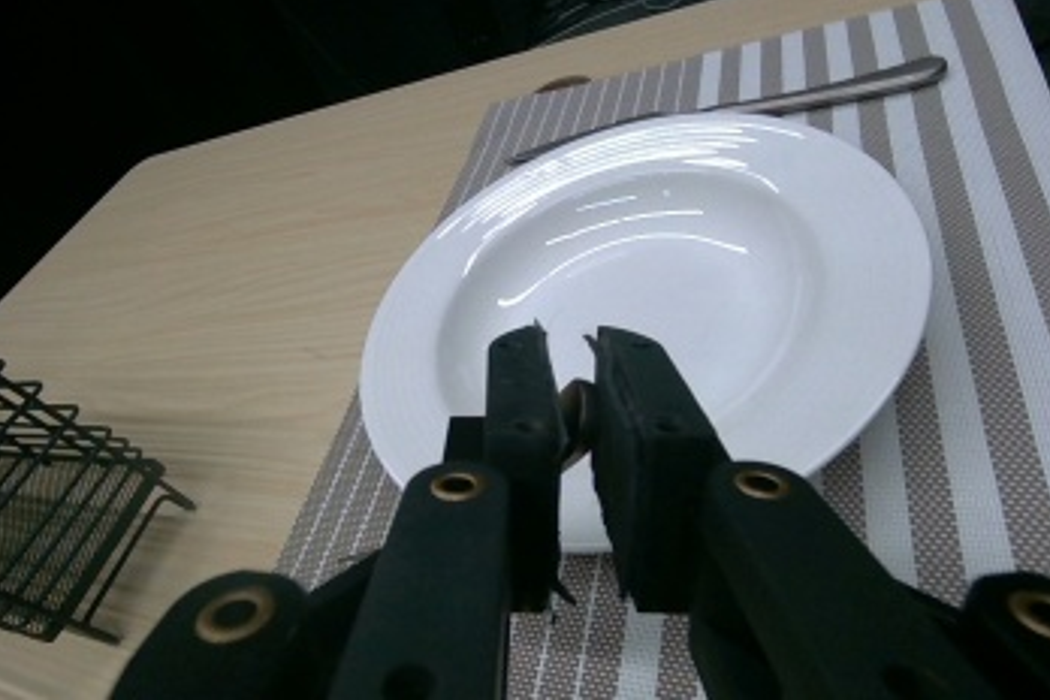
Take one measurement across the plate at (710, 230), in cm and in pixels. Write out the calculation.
True size ≈ 21.1 cm
Edges: (382, 304), (930, 288)
Size in pixels = sqrt((930 - 382)^2 + (304 - 288)^2) = 548 px
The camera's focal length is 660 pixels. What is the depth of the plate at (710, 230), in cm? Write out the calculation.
Depth = focal length * true size / size in pixels = 660 * 21.1 / 548 = 25.4 cm
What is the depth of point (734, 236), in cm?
27.2
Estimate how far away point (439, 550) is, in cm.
6.1
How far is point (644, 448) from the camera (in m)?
0.076
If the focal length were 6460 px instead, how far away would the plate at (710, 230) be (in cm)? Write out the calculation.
Depth = focal length * true size / size in pixels = 6460 * 21.1 / 548 = 248.7 cm
